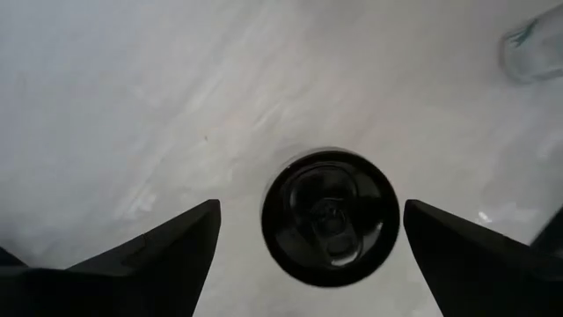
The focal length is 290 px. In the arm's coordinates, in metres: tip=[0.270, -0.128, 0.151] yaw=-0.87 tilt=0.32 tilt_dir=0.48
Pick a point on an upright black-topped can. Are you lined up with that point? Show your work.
Upright black-topped can: pixel (330, 218)
Where the gripper would land: (309, 209)
Gap right in the picture: about 0.008 m
Gap up in the picture: about -0.004 m
Picture right, in the arm's axes = (cos(yaw), sin(yaw)) = (cos(-0.87), sin(-0.87)) = (0.645, -0.764)
Picture up, in the arm's axes = (-sin(yaw), cos(yaw)) = (0.764, 0.645)
Move = gap right * picture right + gap up * picture up = 0.008 * (0.645, -0.764) + (-0.004) * (0.764, 0.645) = (0.002, -0.009) m
New position = tip + move = (0.270, -0.128) + (0.002, -0.009) = (0.272, -0.137) m
Distance to move = sqrt(0.002^2 + (-0.009)^2) = 0.009 m
Lined up (within 0.02 m)? 0.009 < 0.02, so yes
